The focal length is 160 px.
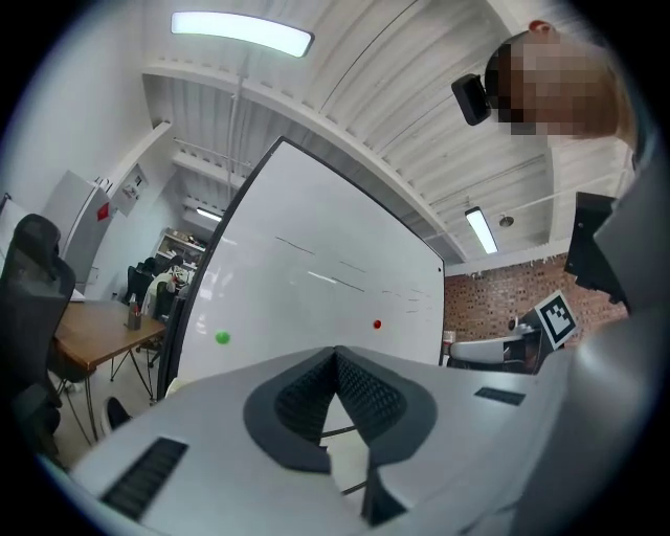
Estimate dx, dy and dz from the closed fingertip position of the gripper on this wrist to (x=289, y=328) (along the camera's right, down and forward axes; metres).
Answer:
(-0.140, 0.123, 0.310)

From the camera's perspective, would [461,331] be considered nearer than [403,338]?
No

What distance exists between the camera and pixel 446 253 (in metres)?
3.425

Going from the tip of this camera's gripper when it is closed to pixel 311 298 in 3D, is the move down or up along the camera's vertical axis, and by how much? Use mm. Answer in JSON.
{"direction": "down", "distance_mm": 48}

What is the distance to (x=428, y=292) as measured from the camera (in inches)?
36.61

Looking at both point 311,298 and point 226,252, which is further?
point 311,298

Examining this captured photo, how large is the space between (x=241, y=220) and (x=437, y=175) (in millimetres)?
2431

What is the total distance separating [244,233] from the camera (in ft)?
1.293

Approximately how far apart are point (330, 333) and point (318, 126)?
6.283 ft

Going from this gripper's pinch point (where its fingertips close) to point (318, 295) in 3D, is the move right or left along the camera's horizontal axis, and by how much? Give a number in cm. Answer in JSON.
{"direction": "left", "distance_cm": 6.3}

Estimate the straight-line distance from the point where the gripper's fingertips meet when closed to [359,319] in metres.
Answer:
0.487

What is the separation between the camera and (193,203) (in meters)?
3.232

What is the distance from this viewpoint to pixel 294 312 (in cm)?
43.7

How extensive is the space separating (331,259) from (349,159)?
1.966m

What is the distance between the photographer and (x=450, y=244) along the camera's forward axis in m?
2.836

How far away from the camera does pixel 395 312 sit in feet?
2.282

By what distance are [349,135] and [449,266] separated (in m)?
3.807

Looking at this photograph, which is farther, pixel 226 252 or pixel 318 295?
pixel 318 295

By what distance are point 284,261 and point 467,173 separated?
2.526 meters

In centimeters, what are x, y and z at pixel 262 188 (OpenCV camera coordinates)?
(-23.1, -24.2, 44.1)

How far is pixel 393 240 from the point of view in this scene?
0.785 metres

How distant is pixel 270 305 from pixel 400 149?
85.56 inches

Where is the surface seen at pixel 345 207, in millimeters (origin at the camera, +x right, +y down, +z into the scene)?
(41, -242, 632)

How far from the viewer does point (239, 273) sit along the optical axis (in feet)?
1.217

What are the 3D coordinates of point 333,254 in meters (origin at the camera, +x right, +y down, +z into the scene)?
(-0.009, -0.039, 0.553)

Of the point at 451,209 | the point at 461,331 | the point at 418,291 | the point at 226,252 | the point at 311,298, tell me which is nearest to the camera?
the point at 226,252

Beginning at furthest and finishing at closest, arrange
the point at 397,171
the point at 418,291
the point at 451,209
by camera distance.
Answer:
the point at 451,209 > the point at 397,171 > the point at 418,291
